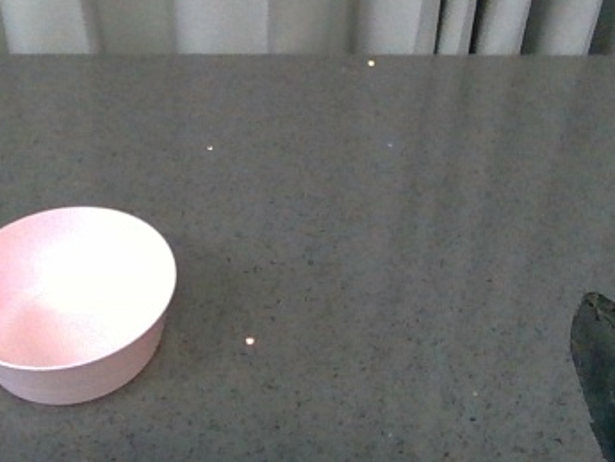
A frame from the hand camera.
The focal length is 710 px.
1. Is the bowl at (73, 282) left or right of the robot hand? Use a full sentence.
With the gripper as reference, the bowl at (73, 282) sits to the left.
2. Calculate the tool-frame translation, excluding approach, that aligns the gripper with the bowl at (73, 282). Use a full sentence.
Move the gripper 9.8 cm to the left and 21.6 cm down.
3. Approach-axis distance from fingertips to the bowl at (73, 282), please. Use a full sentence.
Along the gripper's pointing direction, the bowl at (73, 282) lies ahead of the fingertips by 26.0 cm.
